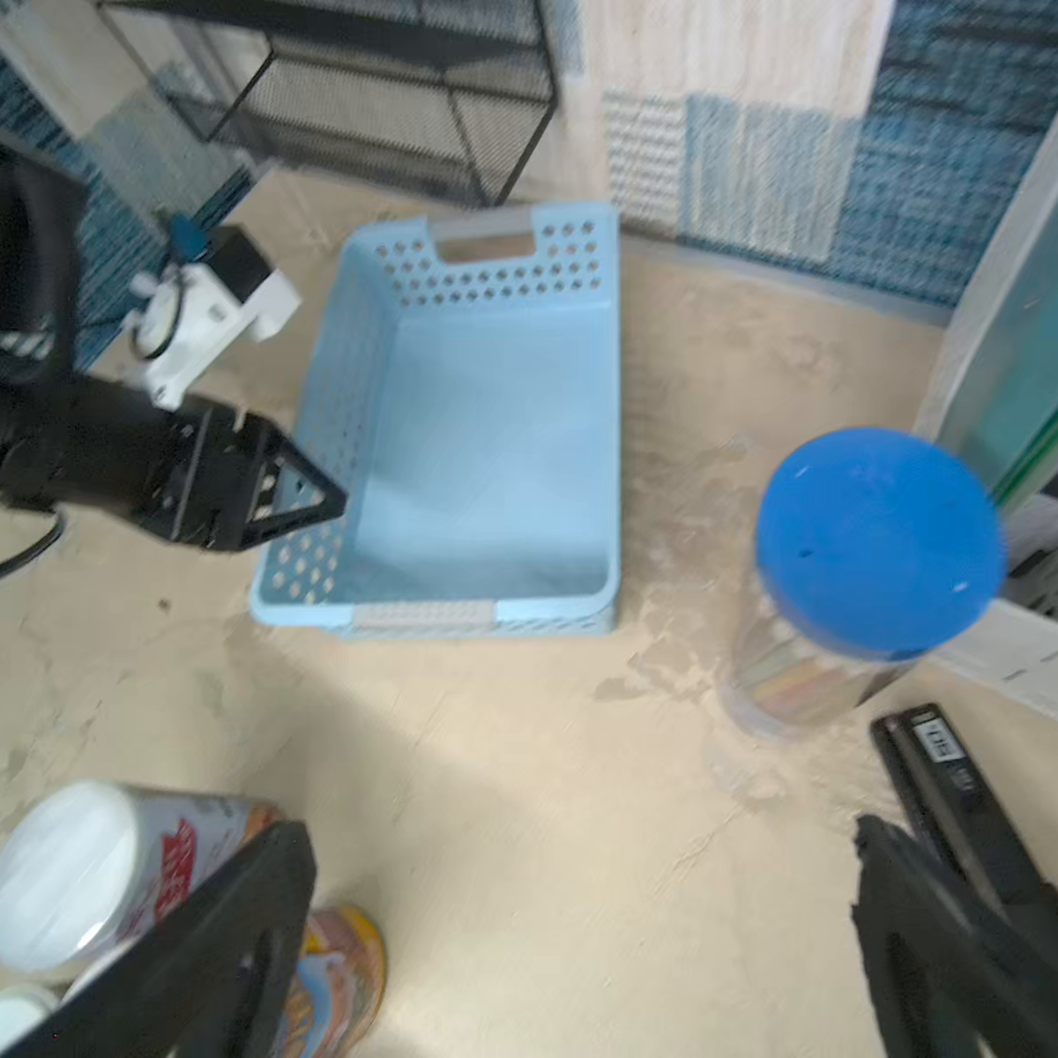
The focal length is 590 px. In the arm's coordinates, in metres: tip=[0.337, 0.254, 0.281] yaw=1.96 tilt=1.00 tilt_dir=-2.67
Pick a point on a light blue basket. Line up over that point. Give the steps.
Light blue basket: pixel (457, 416)
Going straight down, the gripper lands at: (642, 888)
Error right in the image ≈ -0.135 m
Error up in the image ≈ 0.307 m
Image right, in the arm's axes = (cos(yaw), sin(yaw)) = (cos(1.96), sin(1.96)) = (-0.379, 0.925)
Image up, in the arm's axes = (-sin(yaw), cos(yaw)) = (-0.925, -0.379)
Move = error right × image right + error up × image up = -0.135 × (-0.379, 0.925) + 0.307 × (-0.925, -0.379) = (-0.233, -0.241) m
Goal = tip + move = (0.337, 0.254) + (-0.233, -0.241) = (0.104, 0.013) m
Length of the move = √((-0.233)² + (-0.241)²) = 0.335 m
Lined up before moving (within 0.02 m)? 0.335 ≥ 0.02, so no
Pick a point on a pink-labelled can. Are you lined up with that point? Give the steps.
Pink-labelled can: pixel (109, 850)
Going straight down, the gripper lands at: (642, 888)
Error right in the image ≈ -0.222 m
Error up in the image ≈ 0.009 m
Image right, in the arm's axes = (cos(yaw), sin(yaw)) = (cos(1.96), sin(1.96)) = (-0.379, 0.925)
Image up, in the arm's axes = (-sin(yaw), cos(yaw)) = (-0.925, -0.379)
Move = error right × image right + error up × image up = -0.222 × (-0.379, 0.925) + 0.009 × (-0.925, -0.379) = (0.076, -0.209) m
Goal = tip + move = (0.337, 0.254) + (0.076, -0.209) = (0.413, 0.045) m
Length of the move = √(0.076² + (-0.209)²) = 0.222 m
Lined up (within 0.02 m)? 0.222 ≥ 0.02, so no
